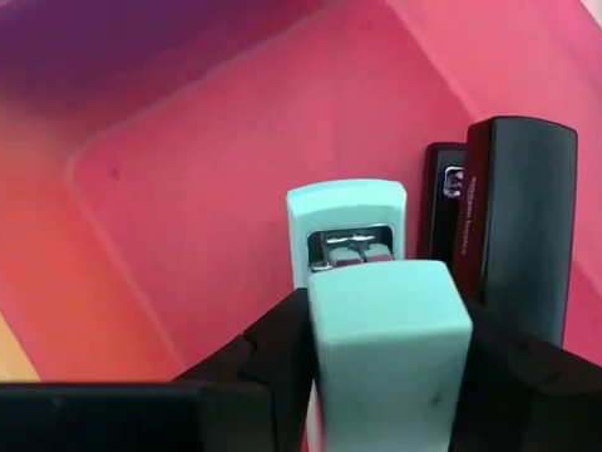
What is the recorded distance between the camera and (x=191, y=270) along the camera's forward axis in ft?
0.57

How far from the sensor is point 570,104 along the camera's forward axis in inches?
7.35

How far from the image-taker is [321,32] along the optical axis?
19.2 centimetres

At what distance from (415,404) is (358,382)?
1.3 centimetres

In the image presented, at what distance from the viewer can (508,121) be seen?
126mm

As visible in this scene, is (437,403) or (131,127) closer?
(437,403)

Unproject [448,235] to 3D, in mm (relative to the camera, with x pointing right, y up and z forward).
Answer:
(60, -4, 161)

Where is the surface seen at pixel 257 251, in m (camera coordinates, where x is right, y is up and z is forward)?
(-0.018, -0.011, 0.174)

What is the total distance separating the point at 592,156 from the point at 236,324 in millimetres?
178

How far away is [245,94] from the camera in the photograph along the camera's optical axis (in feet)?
0.61

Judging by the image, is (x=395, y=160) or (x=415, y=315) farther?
(x=395, y=160)

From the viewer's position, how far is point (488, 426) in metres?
0.07

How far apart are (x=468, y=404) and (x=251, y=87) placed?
0.517 feet

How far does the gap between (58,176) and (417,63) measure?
0.548 feet

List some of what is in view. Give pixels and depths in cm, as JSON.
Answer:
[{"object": "black stapler", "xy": [516, 206], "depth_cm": 12.2}, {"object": "mint-green stapler", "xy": [358, 295], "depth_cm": 7.8}]

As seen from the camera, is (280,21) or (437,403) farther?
(280,21)

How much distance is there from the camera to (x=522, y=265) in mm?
121

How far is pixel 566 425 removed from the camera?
48mm
